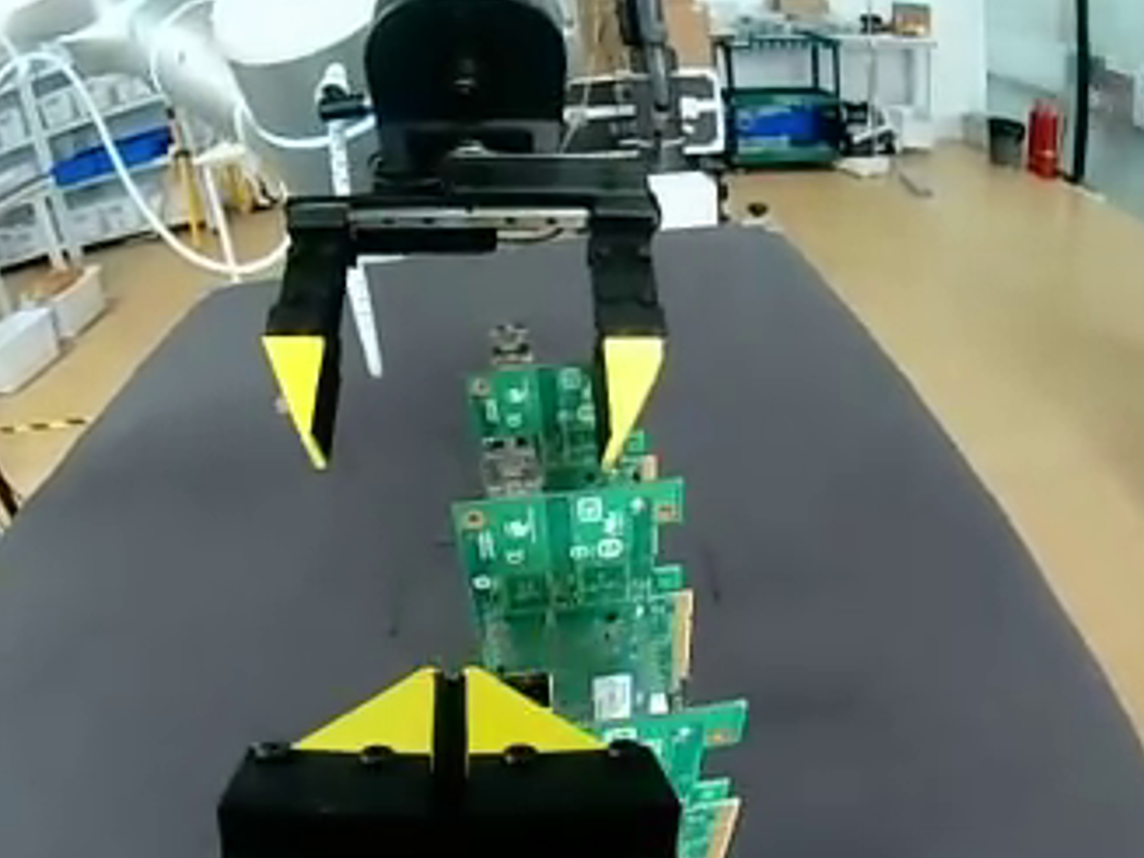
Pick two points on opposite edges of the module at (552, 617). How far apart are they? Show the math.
True size ≈ 6.7 cm
Edge pixels: (479, 639), (684, 580)
Size in the image = sqrt((684 - 479)^2 + (639 - 580)^2) = 213 px
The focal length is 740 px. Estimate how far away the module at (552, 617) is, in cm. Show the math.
Distance = focal length * true size / size in the image = 740 * 6.7 / 213 = 23.3 cm
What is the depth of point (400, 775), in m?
0.09
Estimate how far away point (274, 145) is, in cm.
41.7
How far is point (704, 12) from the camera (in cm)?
296.5
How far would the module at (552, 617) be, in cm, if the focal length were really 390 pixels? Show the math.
Distance = focal length * true size / size in the image = 390 * 6.7 / 213 = 12.3 cm
